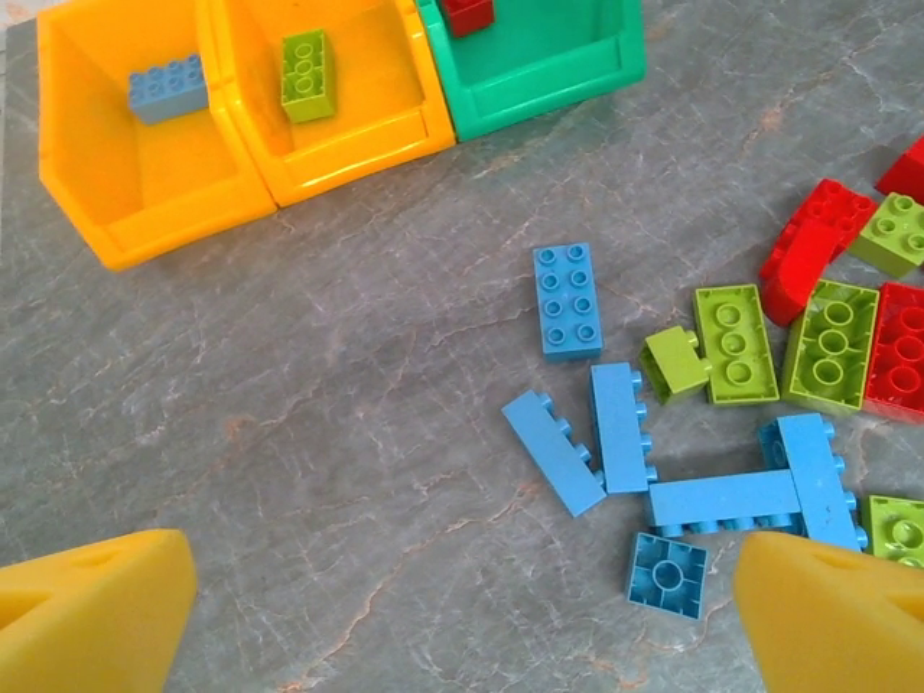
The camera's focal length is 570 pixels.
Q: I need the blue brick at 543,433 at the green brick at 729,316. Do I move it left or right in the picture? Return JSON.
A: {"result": "right"}
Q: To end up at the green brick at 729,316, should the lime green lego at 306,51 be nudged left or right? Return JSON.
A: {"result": "right"}
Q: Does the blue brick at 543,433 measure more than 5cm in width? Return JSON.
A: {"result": false}
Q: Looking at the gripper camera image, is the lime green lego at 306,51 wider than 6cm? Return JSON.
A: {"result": false}
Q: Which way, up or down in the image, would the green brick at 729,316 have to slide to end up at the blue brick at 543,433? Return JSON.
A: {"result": "down"}
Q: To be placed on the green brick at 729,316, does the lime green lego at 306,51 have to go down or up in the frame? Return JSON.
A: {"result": "down"}
